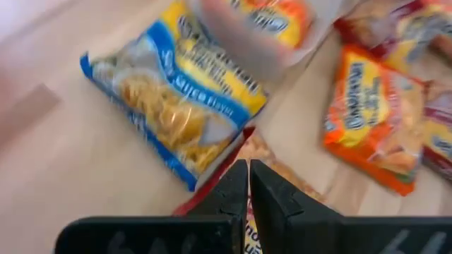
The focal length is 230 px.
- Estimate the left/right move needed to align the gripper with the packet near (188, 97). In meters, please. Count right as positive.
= -0.042
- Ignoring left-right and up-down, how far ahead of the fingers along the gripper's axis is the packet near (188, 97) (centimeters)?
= 8.4
